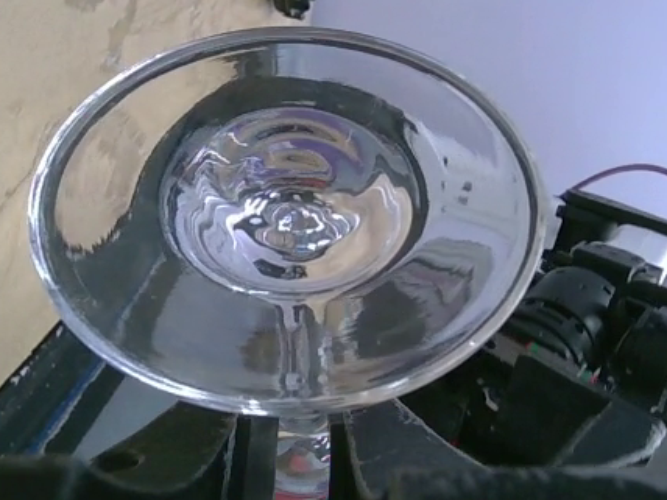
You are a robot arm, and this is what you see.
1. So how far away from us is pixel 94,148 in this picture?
0.116 m
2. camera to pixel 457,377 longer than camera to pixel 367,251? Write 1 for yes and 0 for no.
1
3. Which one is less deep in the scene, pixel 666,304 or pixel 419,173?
pixel 419,173
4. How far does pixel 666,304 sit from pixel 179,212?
0.320 m
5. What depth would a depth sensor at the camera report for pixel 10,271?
0.294 m
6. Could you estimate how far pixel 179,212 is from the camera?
0.121 m
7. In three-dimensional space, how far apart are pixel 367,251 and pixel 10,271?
0.238 m
